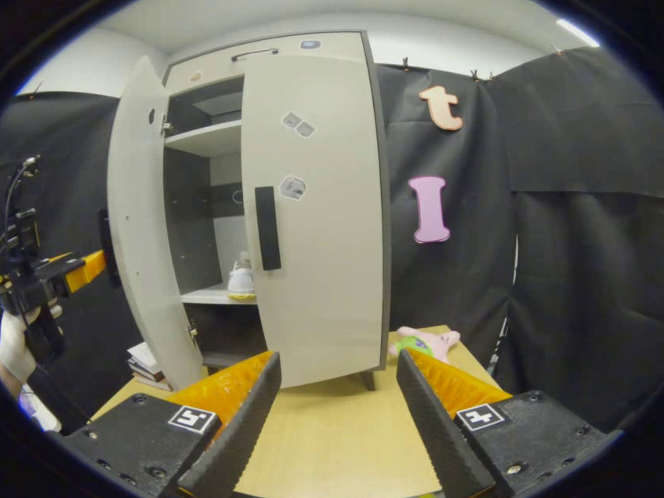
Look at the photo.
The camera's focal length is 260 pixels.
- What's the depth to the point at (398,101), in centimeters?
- Roughly 92.0 centimeters
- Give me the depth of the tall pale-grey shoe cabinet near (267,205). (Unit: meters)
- Roughly 0.358 meters
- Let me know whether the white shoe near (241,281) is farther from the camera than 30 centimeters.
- Yes
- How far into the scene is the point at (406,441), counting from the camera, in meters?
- Roughly 0.381 meters
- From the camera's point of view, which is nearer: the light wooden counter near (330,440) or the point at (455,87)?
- The light wooden counter near (330,440)
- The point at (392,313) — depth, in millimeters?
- Roughly 1089 millimeters
